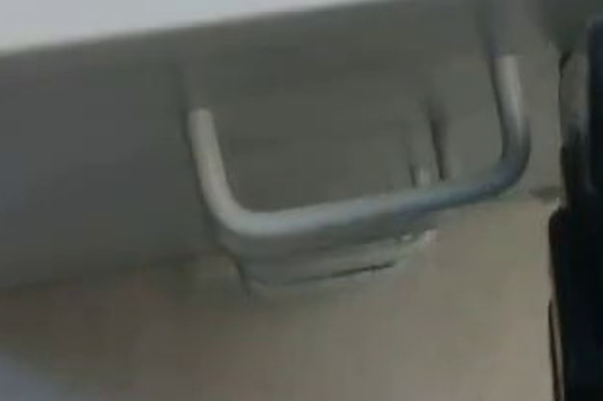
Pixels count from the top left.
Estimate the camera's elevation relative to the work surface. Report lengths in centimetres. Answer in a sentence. The camera is at 53.0 cm.
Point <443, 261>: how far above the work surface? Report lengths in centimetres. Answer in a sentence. Its height is 0.0 cm.
